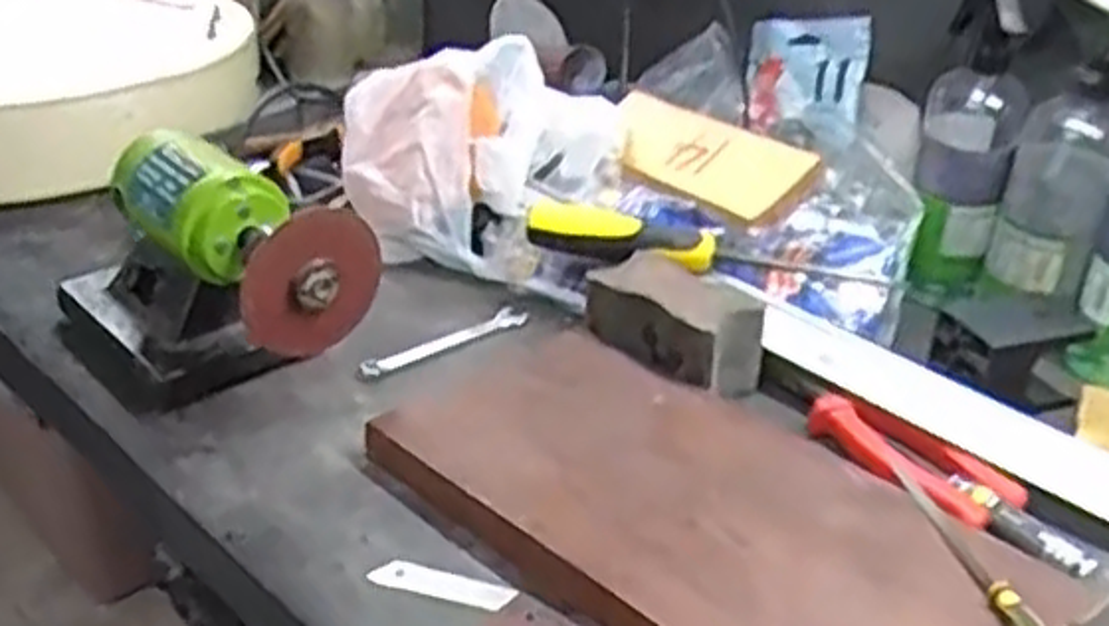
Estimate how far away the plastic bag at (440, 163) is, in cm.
88.2
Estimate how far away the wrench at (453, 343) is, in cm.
78.9
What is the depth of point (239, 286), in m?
0.666
